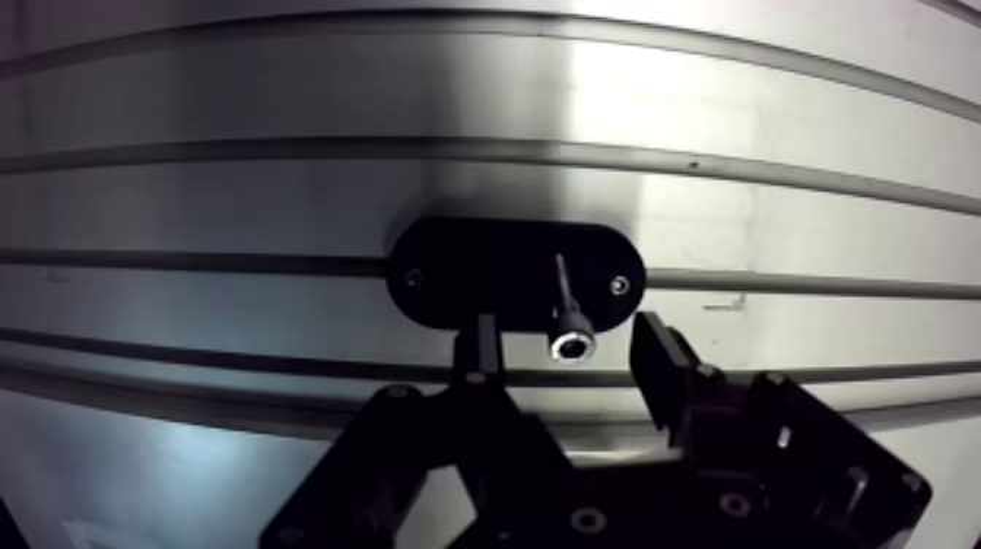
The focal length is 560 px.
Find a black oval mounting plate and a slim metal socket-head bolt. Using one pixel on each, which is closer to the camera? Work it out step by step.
Black oval mounting plate: at (482, 278), depth ≈ 21.8 cm
Slim metal socket-head bolt: at (565, 300), depth ≈ 19.7 cm
Compare the depths: 19.7 < 21.8
Closer: slim metal socket-head bolt
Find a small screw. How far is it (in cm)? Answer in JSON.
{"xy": [415, 275], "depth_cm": 21.8}
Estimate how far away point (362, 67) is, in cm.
20.0
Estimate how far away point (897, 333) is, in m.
0.237
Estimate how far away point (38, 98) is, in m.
0.201
